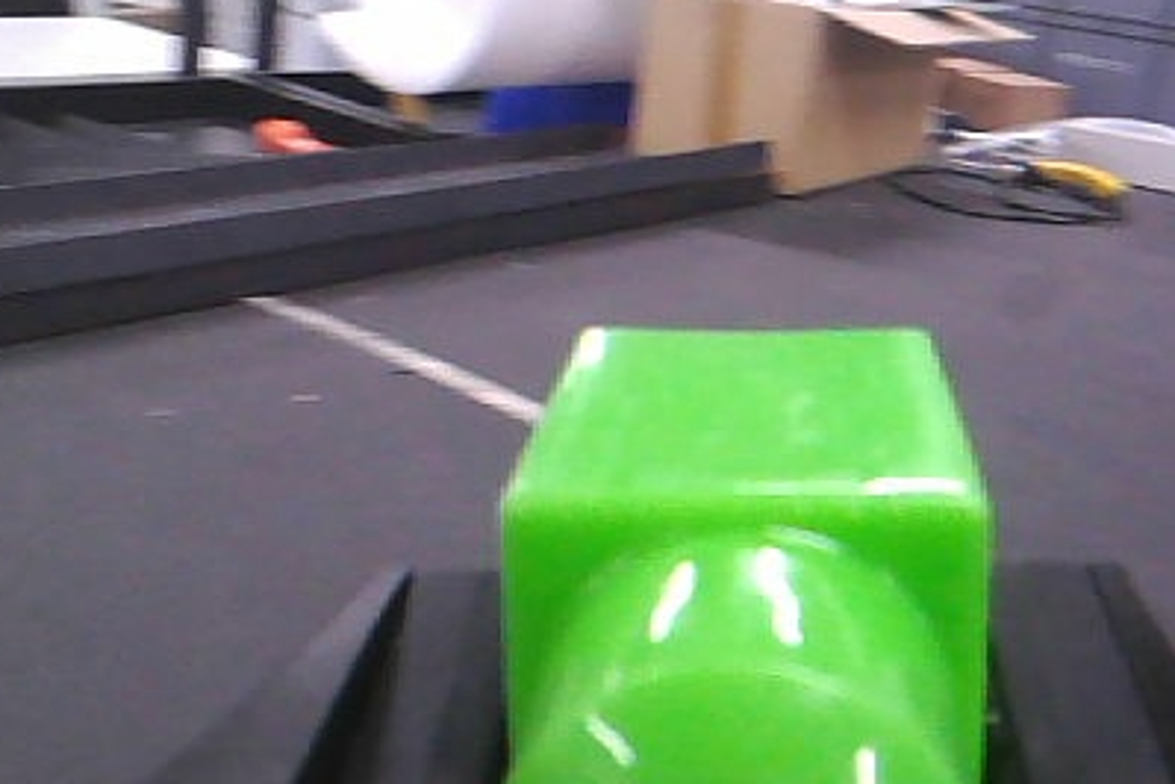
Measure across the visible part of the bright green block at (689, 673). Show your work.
Physical size ≈ 3.2 cm
Opposite edges: (505, 670), (984, 678)
Size in pixels = √((984 - 505)² + (678 - 670)²) = 479 px
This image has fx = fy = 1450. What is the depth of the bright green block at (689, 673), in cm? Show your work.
Depth = focal length · physical size / size in pixels = 1450 · 3.2 / 479 = 9.7 cm
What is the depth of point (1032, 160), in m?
2.197
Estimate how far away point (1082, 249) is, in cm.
177.1
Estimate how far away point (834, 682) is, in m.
0.088
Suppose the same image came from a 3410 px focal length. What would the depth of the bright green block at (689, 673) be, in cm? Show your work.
Depth = focal length · physical size / size in pixels = 3410 · 3.2 / 479 = 22.8 cm
